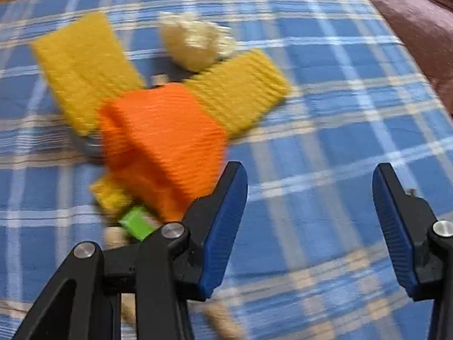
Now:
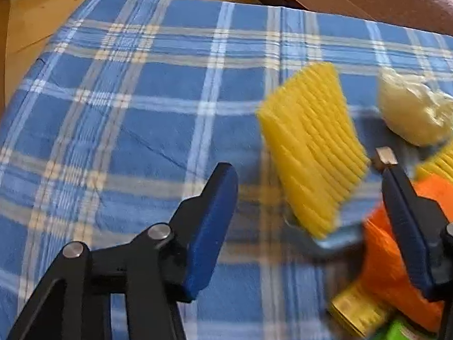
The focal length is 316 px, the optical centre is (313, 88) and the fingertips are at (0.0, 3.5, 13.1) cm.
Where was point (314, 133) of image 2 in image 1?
[82, 61]
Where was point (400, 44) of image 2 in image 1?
out of view
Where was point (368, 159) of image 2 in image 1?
[145, 84]
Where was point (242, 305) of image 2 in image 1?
[41, 197]
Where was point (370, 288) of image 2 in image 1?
[115, 174]
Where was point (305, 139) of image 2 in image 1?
[72, 65]
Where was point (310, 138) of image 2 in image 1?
[78, 65]
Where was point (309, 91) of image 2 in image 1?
[77, 32]
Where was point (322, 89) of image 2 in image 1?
[90, 30]
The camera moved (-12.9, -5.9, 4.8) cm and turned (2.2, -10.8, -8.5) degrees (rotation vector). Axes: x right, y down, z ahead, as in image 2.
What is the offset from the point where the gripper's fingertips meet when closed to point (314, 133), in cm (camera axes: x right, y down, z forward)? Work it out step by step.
In image 1: (82, 61)
Lens distortion: too large to triangulate
Depth by eye: about 16.0 cm
Right of the camera = (x - centre x) * depth / focal length = (314 - 313) * 16.0 / 316 = 0.1 cm
Down from the camera = (y - centre y) * depth / focal length = (133 - 88) * 16.0 / 316 = 2.3 cm
From the fingertips = (right, down, depth) - fingertips = (0.1, 2.3, 16.0) - (0.0, 3.5, 13.1) = (0.1, -1.2, 2.9) cm
Is that point where the fingertips would close? no
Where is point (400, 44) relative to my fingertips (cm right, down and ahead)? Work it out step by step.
In image 1: out of view, so can't triangulate
Depth by eye: about 32.4 cm
Right of the camera: about 9.2 cm
Down from the camera: about -4.6 cm
From the fingertips = (right, down, depth) - fingertips = (9.2, -4.6, 32.4) - (0.0, 3.5, 13.1) = (9.2, -8.1, 19.3) cm
Is that point where the fingertips would close? no
